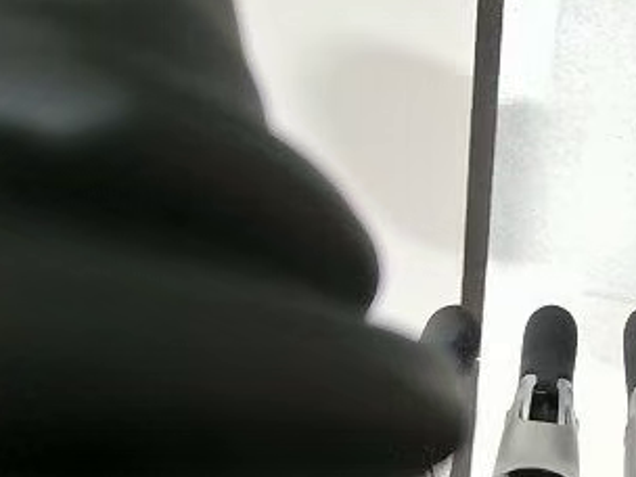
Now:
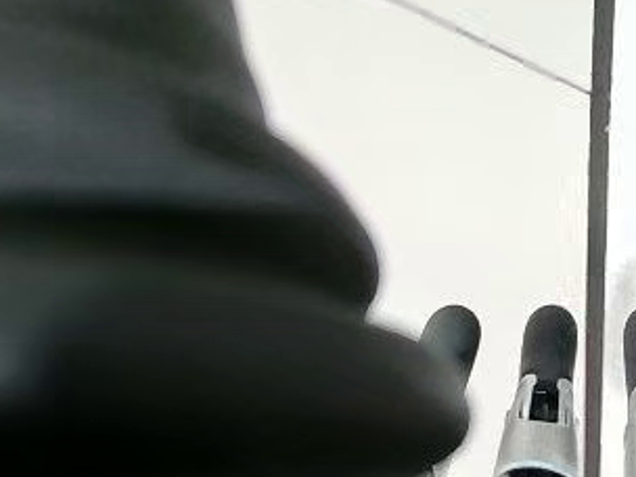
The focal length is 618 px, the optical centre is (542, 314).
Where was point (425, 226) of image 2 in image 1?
[294, 67]
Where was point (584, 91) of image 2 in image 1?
out of view
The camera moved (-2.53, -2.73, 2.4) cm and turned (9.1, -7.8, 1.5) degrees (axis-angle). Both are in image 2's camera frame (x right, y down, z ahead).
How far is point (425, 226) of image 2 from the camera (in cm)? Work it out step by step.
In image 1: (294, 67)
Lens distortion: small
Without the rotation = (294, 67) rotated by (-9.1, 7.8, -1.5) degrees = (392, 188)
Parallax in y = 188 - 226 = -38 px
Pixels from centre = 188 - 314 = -126 px
Depth = (focal length * move down - pixels from centre * move ahead) / parallax = (618 * (-2.73) - (-126) * 2.4) / (-38) = (-1687.14 - (-302.4)) / (-38) = -1384.74 / (-38) = 36.4 cm
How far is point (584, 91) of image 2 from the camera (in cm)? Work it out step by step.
In image 1: out of view, so can't triangulate
Estimated depth: about 52.0 cm
